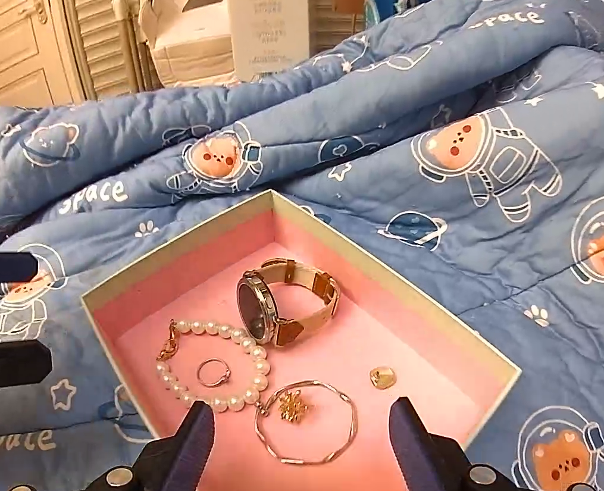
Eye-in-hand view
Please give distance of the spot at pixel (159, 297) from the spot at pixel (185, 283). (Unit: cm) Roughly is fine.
2 centimeters

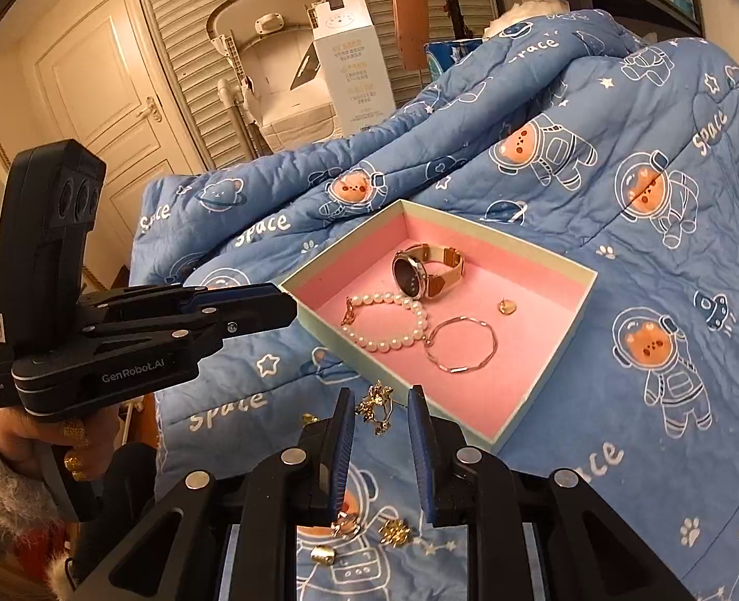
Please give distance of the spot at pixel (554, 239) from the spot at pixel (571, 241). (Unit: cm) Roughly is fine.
2 centimeters

